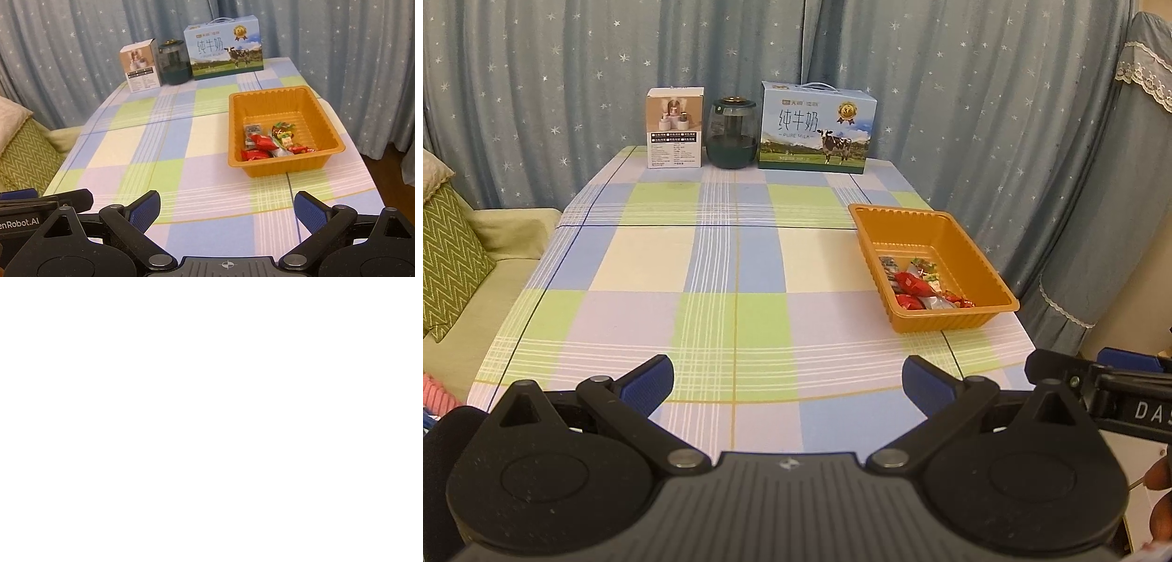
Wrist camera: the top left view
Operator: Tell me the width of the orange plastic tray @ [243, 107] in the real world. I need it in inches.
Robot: ~8.6 inches
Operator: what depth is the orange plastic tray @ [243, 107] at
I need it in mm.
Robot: ~611 millimeters
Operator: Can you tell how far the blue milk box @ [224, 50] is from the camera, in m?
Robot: ~0.815 meters
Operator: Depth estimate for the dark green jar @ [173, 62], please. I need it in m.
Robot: ~0.840 meters
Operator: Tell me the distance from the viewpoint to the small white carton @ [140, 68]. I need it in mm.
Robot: ~840 millimeters
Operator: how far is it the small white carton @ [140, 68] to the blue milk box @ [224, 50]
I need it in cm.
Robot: ~33.9 centimeters
